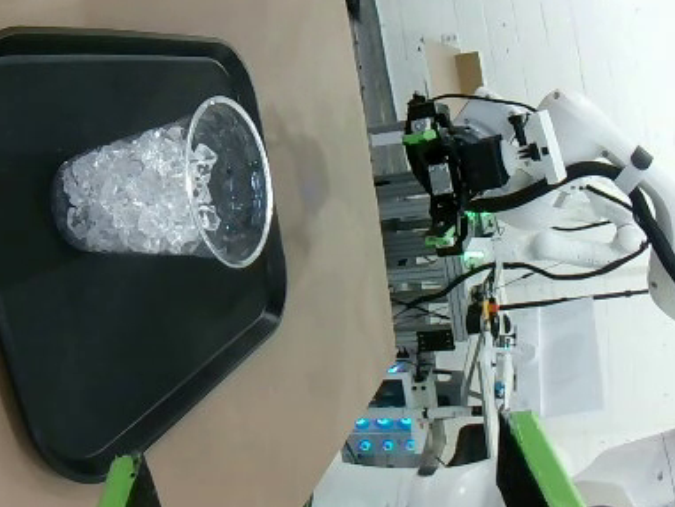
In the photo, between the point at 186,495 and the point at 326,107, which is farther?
the point at 326,107

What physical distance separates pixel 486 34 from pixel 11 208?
386.5 centimetres

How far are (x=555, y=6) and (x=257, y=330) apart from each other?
11.986 ft

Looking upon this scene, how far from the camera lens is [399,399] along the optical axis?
2775mm

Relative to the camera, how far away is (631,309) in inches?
151.77

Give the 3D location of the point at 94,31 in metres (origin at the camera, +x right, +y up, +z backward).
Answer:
(-0.152, 0.140, -0.368)

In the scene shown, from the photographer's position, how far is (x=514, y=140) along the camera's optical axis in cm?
67.4

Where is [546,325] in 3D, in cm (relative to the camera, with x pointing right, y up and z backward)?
(90.8, -31.3, -268.2)

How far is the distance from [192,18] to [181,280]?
0.728ft

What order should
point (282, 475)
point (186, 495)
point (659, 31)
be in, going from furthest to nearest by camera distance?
point (659, 31)
point (282, 475)
point (186, 495)

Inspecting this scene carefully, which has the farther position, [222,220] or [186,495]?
[186,495]

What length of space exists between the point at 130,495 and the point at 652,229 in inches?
28.03

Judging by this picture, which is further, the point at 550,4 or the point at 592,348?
the point at 550,4

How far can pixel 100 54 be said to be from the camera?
39.4 cm

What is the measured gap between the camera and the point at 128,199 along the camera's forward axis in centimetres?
32.6

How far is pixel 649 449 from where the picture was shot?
0.747m

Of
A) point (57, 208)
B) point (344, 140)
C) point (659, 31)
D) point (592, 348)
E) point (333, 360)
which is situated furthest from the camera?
point (659, 31)

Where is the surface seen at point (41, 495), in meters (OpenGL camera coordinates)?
(-0.166, -0.138, -0.320)

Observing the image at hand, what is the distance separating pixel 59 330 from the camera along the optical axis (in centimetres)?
35.0

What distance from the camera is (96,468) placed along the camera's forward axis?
354 mm

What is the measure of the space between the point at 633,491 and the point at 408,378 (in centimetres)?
203.5

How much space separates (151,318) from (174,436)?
9.1 centimetres

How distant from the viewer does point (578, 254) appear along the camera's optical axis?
8.100 ft
